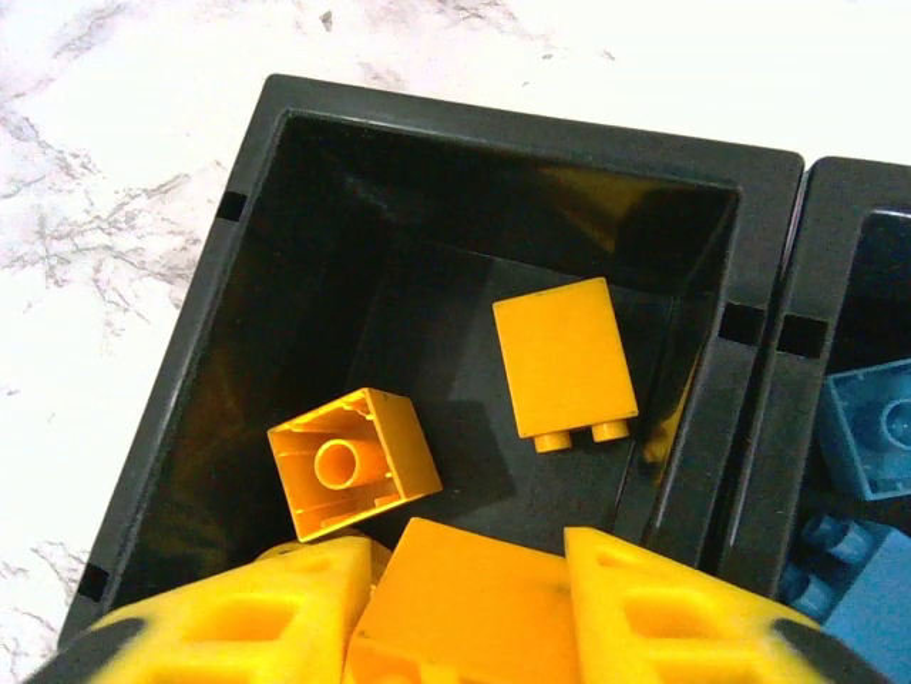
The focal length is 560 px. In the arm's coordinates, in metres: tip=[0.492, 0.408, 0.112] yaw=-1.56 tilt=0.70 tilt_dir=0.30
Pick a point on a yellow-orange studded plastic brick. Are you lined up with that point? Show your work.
Yellow-orange studded plastic brick: at (456, 634)
Spot straight below the gripper: (458, 563)
Offset right in the picture ≈ 0.005 m
Offset up in the picture ≈ -0.006 m
Picture right, in the arm's axes = (cos(yaw), sin(yaw)) = (cos(-1.56), sin(-1.56)) = (0.011, -1.000)
Picture up, in the arm's axes = (-sin(yaw), cos(yaw)) = (1.000, 0.011)
Move = offset right × picture right + offset up × picture up = 0.005 × (0.011, -1.000) + (-0.006) × (1.000, 0.011) = (-0.006, -0.005) m
New position = tip + move = (0.492, 0.408) + (-0.006, -0.005) = (0.486, 0.403) m
Length of the move = √((-0.006)² + (-0.005)²) = 0.008 m
Lined up (within 0.02 m)? 0.008 < 0.02, so yes
